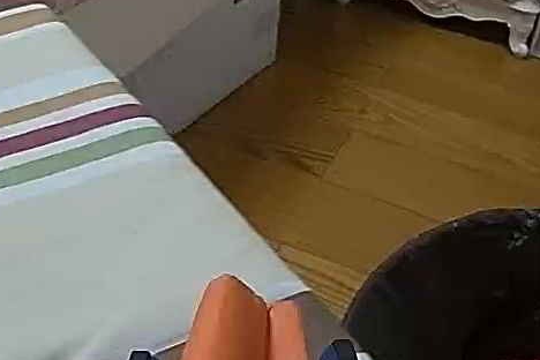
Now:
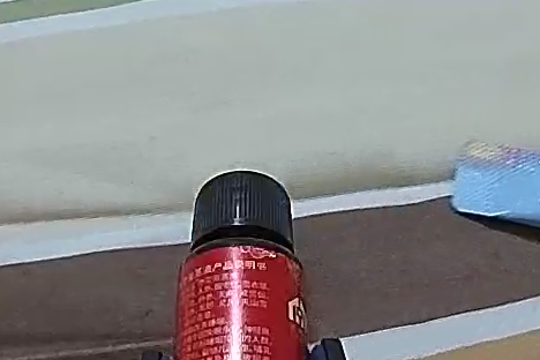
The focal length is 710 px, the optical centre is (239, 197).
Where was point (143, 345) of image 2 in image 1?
out of view
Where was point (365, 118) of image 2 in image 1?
out of view
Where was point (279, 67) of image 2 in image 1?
out of view
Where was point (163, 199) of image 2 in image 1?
out of view
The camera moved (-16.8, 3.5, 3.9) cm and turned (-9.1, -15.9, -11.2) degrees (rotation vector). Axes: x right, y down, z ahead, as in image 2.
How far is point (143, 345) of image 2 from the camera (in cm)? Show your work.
Match in image 1: out of view, so can't triangulate
Depth by eye ≈ 13.7 cm
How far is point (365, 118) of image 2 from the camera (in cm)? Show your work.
Match in image 1: out of view, so can't triangulate
Depth by eye ≈ 17.8 cm
